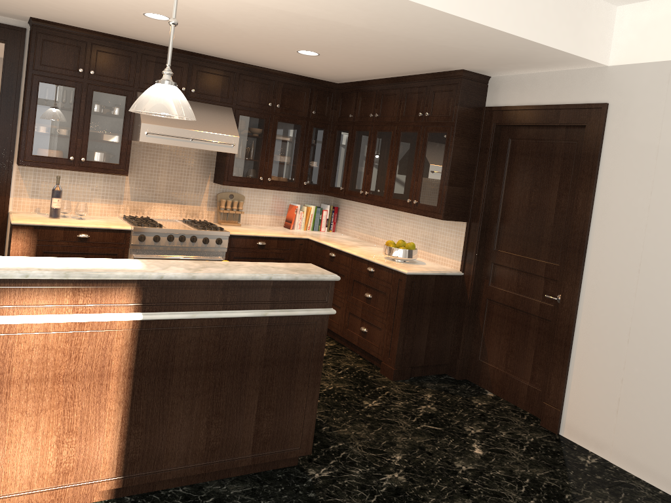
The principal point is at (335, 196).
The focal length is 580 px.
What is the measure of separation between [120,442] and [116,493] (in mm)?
295

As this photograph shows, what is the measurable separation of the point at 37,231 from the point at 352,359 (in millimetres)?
2876

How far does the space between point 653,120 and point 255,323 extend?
2786 millimetres

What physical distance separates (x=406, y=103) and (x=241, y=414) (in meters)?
3.35

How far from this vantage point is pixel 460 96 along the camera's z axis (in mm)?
4774

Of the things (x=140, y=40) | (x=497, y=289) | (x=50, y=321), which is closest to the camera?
(x=50, y=321)

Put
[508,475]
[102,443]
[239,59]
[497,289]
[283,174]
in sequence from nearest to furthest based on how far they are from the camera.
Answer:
[102,443] → [508,475] → [497,289] → [239,59] → [283,174]

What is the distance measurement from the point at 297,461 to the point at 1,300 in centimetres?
178

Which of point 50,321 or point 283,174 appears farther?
point 283,174

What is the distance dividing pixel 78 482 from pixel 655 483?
10.6ft

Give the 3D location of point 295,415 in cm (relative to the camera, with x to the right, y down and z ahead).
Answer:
(-21, 117, 308)

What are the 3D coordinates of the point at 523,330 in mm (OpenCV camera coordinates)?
(1469, 1042, 4513)

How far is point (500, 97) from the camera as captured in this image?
4.80 m

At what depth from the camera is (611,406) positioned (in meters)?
3.76

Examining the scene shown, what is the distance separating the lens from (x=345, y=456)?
3.37 meters

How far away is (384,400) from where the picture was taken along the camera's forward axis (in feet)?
14.0

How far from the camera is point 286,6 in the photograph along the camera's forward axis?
351 cm

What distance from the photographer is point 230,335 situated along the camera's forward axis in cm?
284

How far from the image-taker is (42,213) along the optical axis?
531 cm

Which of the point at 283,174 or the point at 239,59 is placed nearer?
the point at 239,59

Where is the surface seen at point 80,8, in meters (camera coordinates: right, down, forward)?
(-1.89, -1.39, 4.29)

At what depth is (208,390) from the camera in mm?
2810

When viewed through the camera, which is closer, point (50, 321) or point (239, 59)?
point (50, 321)
